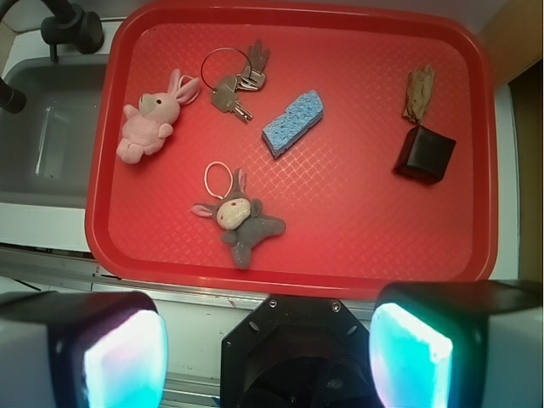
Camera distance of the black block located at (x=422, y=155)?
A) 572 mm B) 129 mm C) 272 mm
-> C
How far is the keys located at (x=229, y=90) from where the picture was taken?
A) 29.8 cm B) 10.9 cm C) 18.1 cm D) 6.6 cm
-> A
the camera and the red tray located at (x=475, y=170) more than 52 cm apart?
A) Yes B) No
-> B
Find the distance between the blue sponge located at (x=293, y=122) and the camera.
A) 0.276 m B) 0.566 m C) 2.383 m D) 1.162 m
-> A
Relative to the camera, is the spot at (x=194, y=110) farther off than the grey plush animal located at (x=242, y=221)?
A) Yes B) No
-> A
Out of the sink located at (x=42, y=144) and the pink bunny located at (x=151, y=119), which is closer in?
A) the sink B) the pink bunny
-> B
